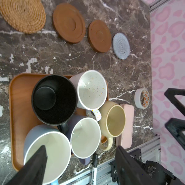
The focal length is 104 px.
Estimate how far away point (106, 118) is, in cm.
27.3
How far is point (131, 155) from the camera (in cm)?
45.7
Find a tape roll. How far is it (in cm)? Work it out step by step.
Pixel: (142, 98)
Edges: (141, 88), (141, 108)
Size in the image = 108 - 88 = 20 px
Physical size ≈ 9.0 cm
Depth = focal length * physical size / size in the image = 104 * 9.0 / 20 = 46.8 cm
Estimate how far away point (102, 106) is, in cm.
30.0
